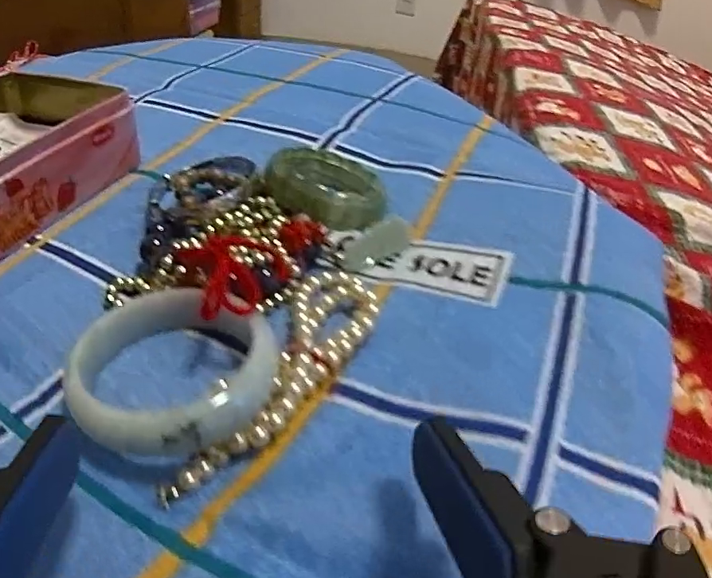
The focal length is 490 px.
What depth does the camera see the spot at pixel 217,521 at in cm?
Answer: Depth: 12.0 cm.
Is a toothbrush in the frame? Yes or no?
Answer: no
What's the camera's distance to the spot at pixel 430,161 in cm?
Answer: 27.9 cm.
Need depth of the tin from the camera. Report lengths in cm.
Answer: About 19.7 cm from the camera.
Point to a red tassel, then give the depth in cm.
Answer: 228,278, 16.0 cm
